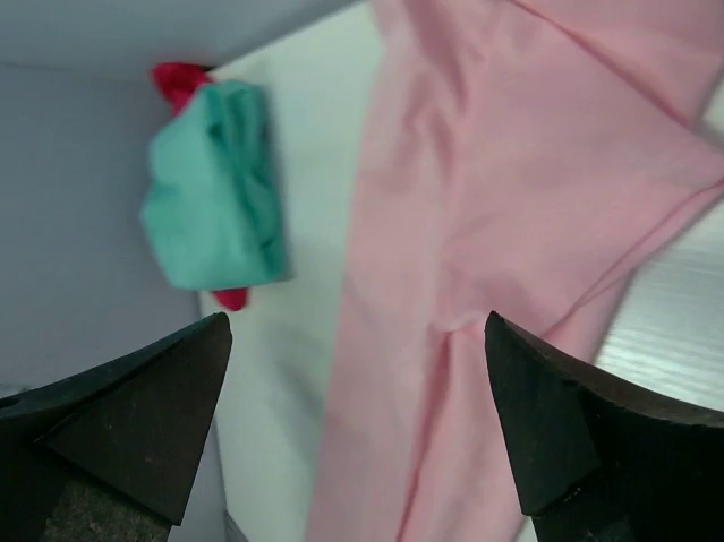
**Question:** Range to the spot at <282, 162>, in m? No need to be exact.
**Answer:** 0.44 metres

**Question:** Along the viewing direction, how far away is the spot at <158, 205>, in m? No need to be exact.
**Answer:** 0.52 metres

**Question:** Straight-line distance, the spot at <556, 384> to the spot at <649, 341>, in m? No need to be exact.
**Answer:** 0.14 metres

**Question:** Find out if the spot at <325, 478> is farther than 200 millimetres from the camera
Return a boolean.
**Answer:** True

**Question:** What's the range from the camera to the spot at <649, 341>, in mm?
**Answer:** 200 millimetres

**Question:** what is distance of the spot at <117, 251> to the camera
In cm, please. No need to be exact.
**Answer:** 62 centimetres

